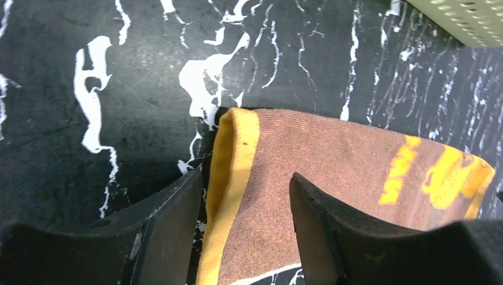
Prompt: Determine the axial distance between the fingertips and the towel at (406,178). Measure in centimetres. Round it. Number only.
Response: 7

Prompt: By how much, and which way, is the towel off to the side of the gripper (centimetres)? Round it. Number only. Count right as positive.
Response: 18

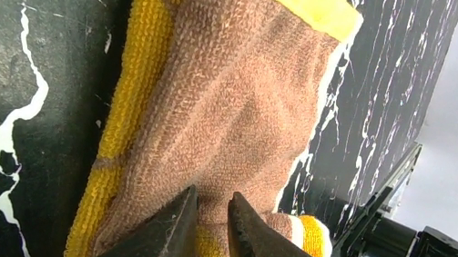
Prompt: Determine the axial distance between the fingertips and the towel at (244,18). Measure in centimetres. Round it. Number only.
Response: 1

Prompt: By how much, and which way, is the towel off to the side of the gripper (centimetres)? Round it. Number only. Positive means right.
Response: 1

